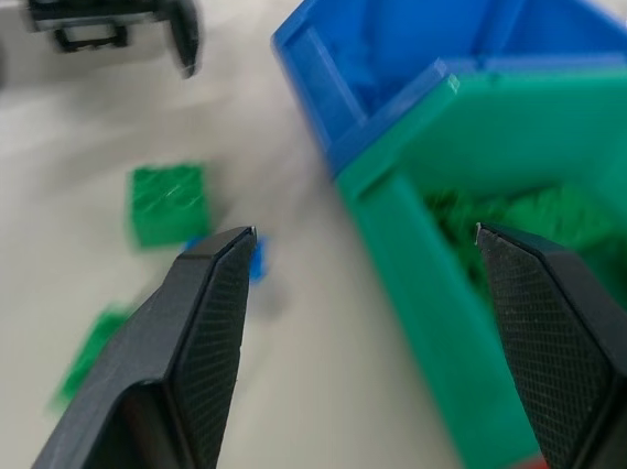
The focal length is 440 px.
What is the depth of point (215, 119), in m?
0.250
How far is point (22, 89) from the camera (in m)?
0.234
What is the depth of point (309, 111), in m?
0.224
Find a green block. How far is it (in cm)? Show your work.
Location: (170, 213)
Edges: (164, 167), (172, 243)
Apparent span = √((172 − 164)² + (243 − 167)²) = 76 px
Physical span ≈ 3.4 cm
Depth = focal length × physical span ÷ apparent span = 440 × 3.4 ÷ 76 = 19.7 cm
